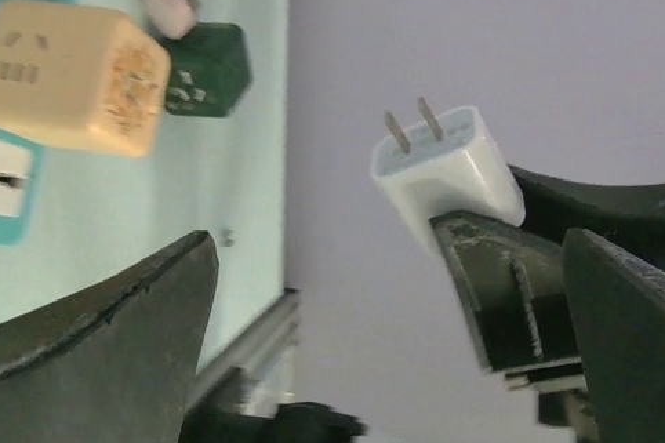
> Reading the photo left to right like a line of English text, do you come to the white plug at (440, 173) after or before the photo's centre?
after
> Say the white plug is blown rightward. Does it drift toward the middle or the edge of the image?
the edge
